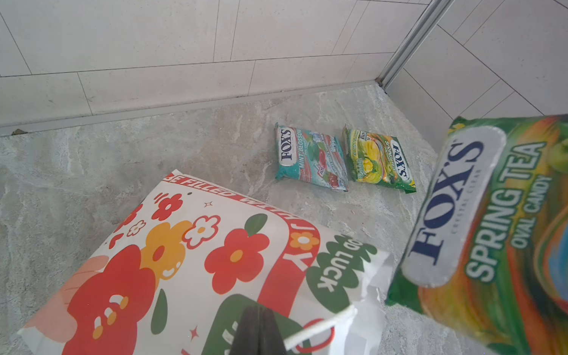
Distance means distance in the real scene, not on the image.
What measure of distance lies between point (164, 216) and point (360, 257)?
144mm

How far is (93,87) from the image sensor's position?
1.317 feet

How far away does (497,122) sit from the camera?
0.146m

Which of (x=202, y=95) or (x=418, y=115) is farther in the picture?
(x=418, y=115)

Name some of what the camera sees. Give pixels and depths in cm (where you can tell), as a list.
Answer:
- teal-red packet (310, 158): 53.1 cm
- green-yellow packet (516, 246)

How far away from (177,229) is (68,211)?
0.278 meters

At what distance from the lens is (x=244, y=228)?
6.59 inches

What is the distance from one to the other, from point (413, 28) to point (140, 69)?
69.0cm

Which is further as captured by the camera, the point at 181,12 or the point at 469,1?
the point at 469,1

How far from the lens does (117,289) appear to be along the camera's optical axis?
0.496ft

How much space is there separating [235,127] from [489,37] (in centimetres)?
59.7

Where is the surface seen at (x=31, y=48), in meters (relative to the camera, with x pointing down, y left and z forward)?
(-0.172, 0.359, 0.316)

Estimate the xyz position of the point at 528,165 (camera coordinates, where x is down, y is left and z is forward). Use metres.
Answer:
(-0.005, -0.108, 0.127)

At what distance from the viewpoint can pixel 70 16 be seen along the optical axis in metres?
0.314

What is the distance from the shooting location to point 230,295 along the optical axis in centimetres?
13.5

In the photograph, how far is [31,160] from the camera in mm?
345

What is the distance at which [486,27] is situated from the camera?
0.621 metres

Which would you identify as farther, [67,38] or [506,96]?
[506,96]
